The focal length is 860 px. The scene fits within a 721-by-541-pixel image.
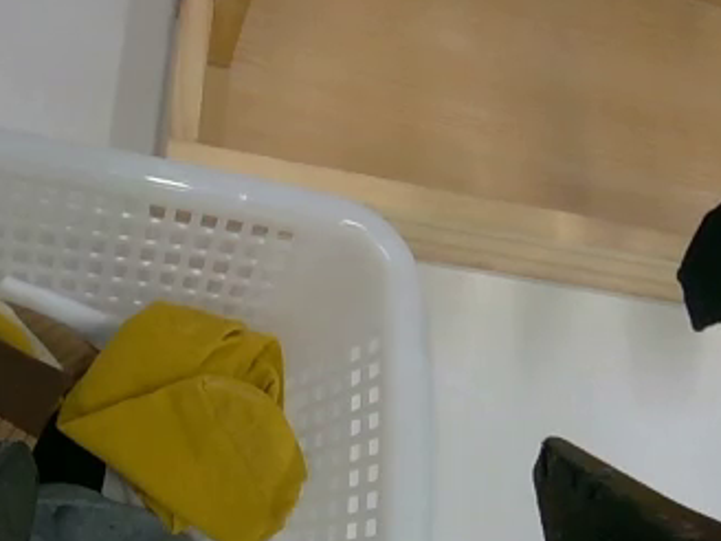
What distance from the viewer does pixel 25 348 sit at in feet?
1.14

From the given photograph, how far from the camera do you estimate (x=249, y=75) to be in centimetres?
47.7

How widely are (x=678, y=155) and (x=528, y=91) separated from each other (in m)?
0.10

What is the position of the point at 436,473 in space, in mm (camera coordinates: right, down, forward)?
(37, 102, 428)

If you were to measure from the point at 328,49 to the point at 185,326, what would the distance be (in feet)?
0.70

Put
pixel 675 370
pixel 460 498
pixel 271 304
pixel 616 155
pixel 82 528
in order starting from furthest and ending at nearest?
1. pixel 616 155
2. pixel 675 370
3. pixel 460 498
4. pixel 271 304
5. pixel 82 528

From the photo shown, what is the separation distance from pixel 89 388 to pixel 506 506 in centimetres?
21.8

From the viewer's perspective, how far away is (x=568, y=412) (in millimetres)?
466

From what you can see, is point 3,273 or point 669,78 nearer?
point 3,273

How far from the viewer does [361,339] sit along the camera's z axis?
347mm

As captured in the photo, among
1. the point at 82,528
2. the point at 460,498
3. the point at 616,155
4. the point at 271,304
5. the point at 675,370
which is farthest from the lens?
the point at 616,155

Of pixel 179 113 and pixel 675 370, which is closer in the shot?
pixel 179 113

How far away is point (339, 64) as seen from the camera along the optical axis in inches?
19.67

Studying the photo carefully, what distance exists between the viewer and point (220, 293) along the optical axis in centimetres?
37.4

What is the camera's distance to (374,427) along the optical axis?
0.33 meters

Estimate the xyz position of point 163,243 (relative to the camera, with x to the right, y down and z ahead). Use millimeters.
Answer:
(-81, -11, 348)

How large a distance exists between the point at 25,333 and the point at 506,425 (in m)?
0.24

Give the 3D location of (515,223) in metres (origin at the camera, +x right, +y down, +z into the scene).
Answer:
(0.075, -0.022, 0.438)

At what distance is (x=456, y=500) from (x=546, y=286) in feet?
0.44

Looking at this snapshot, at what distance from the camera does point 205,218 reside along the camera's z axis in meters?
0.34

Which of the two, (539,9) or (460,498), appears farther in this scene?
(539,9)

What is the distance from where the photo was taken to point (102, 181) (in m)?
0.32

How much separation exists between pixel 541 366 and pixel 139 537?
0.24 metres
